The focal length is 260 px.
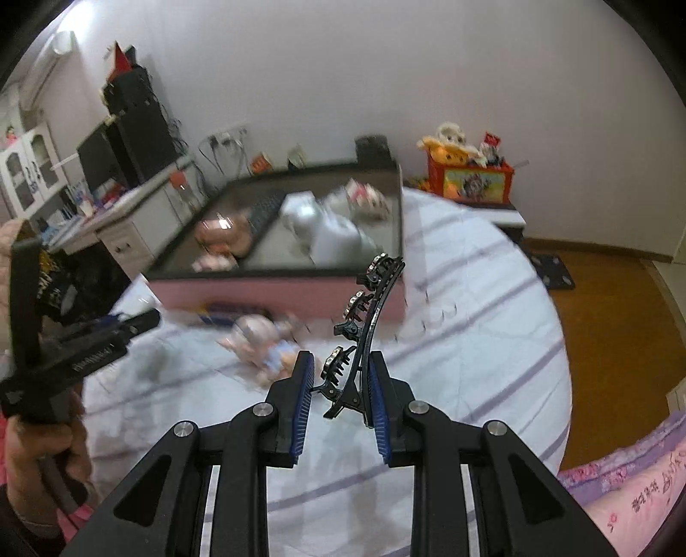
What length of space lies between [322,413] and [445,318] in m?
0.123

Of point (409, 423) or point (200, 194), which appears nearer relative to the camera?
point (409, 423)

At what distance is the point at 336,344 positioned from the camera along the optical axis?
8.32 inches

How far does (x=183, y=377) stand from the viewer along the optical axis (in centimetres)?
20.7

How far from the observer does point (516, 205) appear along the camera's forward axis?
1073mm

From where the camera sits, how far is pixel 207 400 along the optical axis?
0.189 metres

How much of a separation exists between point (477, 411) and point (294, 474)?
0.422ft

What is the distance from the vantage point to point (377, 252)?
0.810ft

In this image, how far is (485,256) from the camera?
246mm

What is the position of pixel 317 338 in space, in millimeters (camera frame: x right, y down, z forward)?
(-17, 37, 218)

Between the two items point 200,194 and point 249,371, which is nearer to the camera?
point 249,371

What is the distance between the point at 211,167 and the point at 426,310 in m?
1.343

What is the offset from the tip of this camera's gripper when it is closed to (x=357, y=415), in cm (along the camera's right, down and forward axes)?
(1.2, 4.6, 3.7)

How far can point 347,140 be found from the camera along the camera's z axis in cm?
100.9

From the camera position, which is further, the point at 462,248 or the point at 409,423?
the point at 462,248

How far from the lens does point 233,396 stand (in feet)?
0.624

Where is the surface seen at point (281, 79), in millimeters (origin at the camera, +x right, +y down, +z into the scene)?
(-238, -898, 818)

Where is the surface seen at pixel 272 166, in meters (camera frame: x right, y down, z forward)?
(-0.312, -0.606, 1.133)

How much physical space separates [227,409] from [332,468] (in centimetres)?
9.5

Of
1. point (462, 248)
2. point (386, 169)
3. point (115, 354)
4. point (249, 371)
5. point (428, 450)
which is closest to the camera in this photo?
point (428, 450)

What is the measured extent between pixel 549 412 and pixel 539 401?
0.042 ft

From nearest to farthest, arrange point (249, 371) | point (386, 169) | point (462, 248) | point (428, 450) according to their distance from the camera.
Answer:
1. point (428, 450)
2. point (249, 371)
3. point (462, 248)
4. point (386, 169)

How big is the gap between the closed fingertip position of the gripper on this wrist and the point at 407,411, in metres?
0.058

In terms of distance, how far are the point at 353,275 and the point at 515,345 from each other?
14.2 cm

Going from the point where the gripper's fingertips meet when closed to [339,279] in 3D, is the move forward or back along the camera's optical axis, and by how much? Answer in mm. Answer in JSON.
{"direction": "forward", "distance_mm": 66}

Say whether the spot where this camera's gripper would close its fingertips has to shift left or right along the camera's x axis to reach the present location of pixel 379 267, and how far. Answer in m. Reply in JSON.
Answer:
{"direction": "right", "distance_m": 0.022}

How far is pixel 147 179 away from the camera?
2.835 ft
